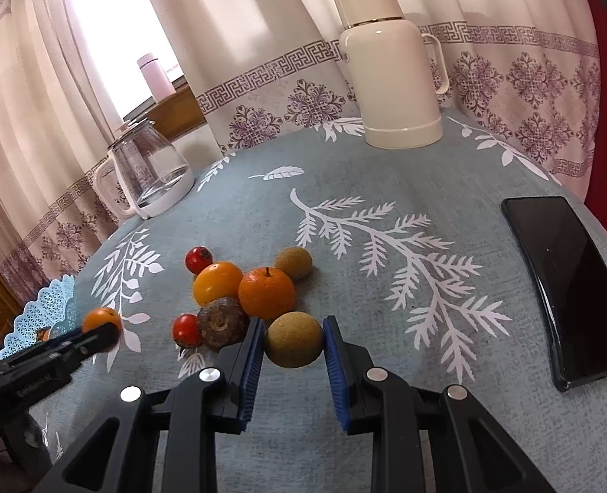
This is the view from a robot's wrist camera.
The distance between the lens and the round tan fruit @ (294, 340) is 0.107 metres.
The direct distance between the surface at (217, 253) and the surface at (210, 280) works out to 0.089 metres.
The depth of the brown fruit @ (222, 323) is 0.175 metres.
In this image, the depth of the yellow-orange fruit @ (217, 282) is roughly 0.202 metres.
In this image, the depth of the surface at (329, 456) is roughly 0.103 metres.
